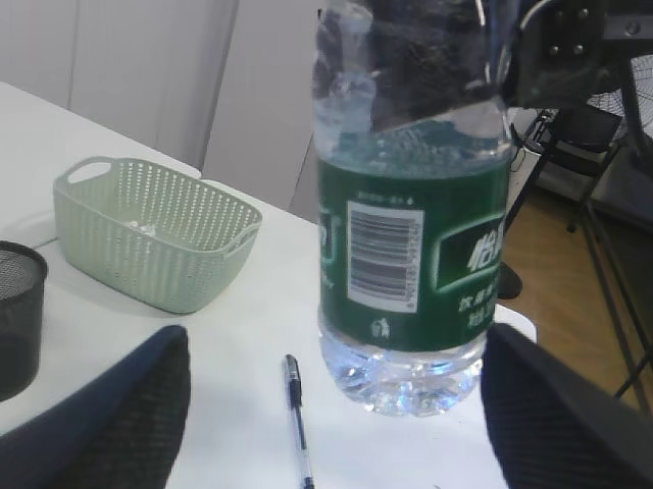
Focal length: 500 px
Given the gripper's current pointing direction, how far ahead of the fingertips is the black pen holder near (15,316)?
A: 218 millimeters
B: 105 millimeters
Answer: A
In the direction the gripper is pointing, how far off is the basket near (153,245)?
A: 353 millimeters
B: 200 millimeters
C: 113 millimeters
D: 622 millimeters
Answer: A
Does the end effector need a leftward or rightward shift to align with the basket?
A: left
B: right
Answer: A
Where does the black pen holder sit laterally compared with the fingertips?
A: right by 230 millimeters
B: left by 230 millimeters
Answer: B
